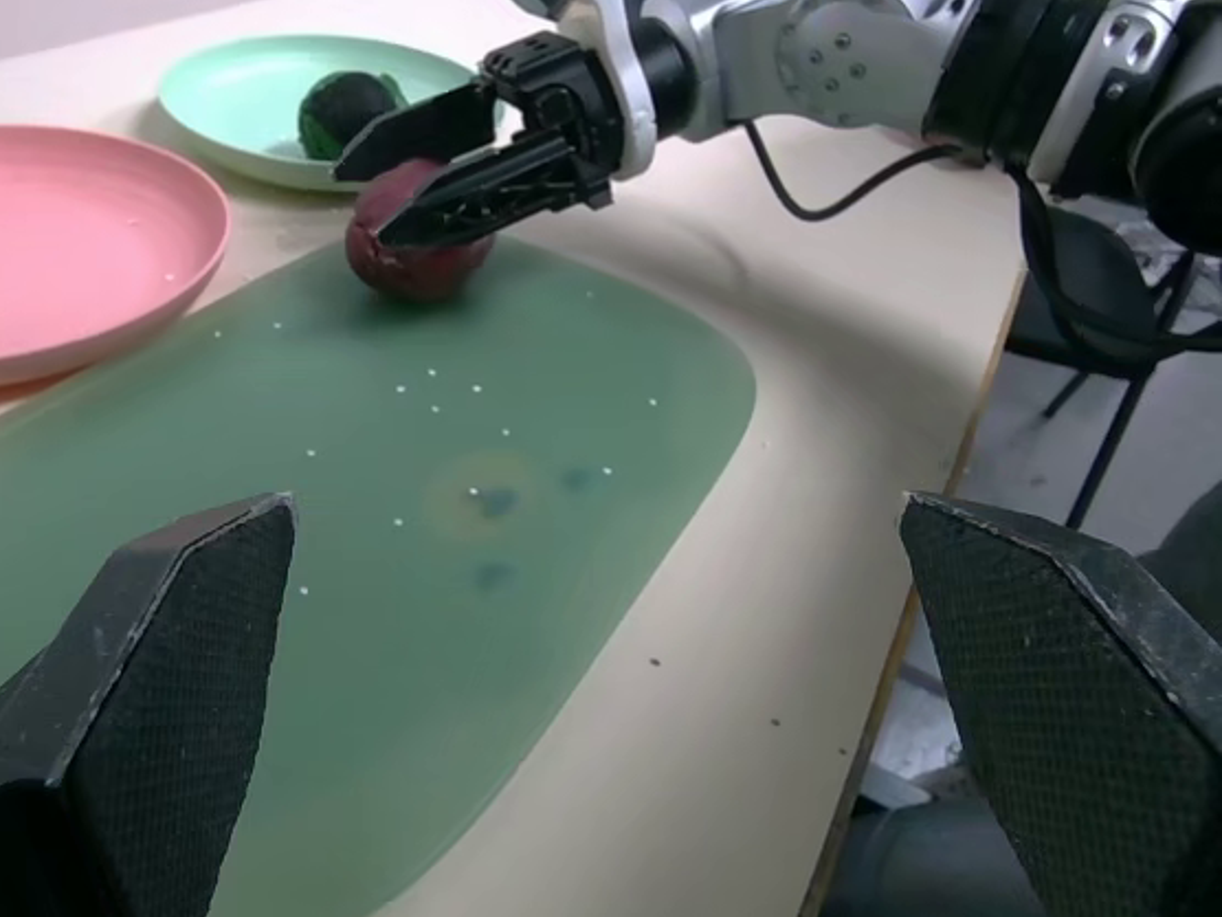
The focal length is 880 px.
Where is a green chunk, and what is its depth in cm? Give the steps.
Location: (339, 113)
Edges: (301, 141), (385, 73)
Size in the image = sqrt((385 - 301)^2 + (141 - 73)^2) = 108 px
Real size: about 5.2 cm
Depth = focal length * real size / size in the image = 880 * 5.2 / 108 = 42.4 cm
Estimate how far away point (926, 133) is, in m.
0.332
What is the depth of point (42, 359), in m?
0.290
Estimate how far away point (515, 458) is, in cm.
30.2
